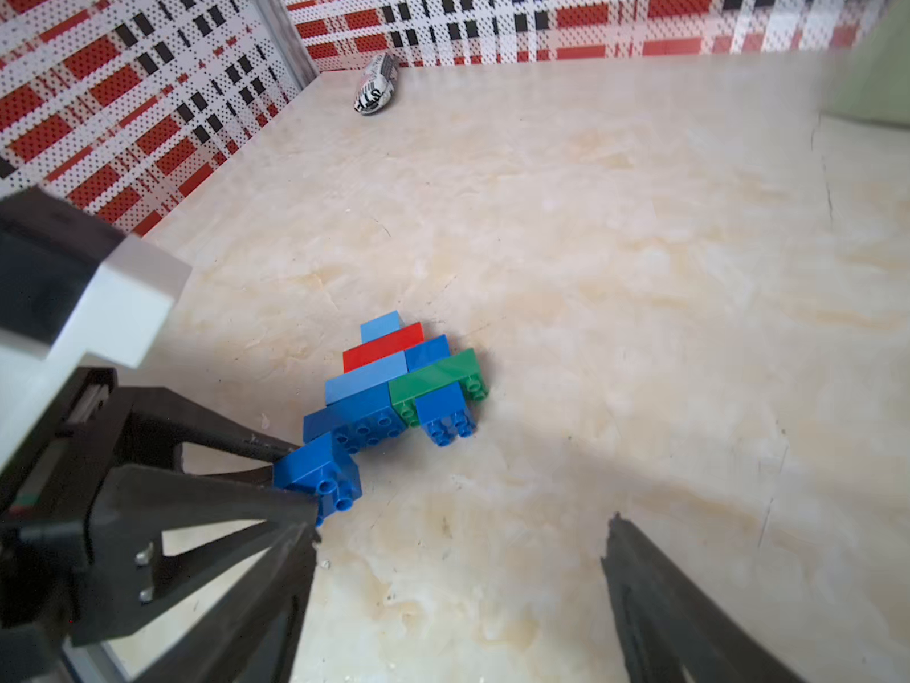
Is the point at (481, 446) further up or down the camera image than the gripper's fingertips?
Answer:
Up.
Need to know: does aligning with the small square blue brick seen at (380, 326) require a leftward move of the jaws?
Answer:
yes
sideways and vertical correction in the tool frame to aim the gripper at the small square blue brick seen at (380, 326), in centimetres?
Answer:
6.1 centimetres left, then 4.1 centimetres down.
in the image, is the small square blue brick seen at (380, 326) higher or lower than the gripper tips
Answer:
Higher.
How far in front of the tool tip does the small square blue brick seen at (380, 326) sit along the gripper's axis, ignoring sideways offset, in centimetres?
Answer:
21.2 centimetres forward.
